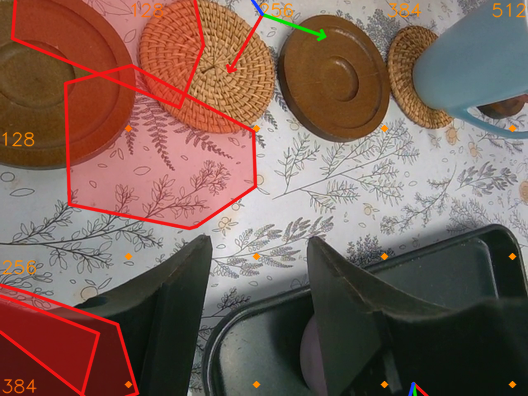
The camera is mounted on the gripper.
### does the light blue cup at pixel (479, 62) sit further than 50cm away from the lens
No.

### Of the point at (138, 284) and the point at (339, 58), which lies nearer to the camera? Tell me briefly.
Going with the point at (138, 284).

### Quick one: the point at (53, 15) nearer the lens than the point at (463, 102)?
Yes.

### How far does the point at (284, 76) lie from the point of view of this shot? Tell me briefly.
Somewhere near 25.2cm.

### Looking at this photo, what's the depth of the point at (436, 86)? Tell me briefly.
Estimated at 28.9cm.

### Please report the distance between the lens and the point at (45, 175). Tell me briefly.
About 18.7cm.

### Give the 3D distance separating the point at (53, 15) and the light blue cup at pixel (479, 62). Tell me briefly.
Estimated: 29.9cm.

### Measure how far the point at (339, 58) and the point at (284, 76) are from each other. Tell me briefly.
Around 6.3cm.

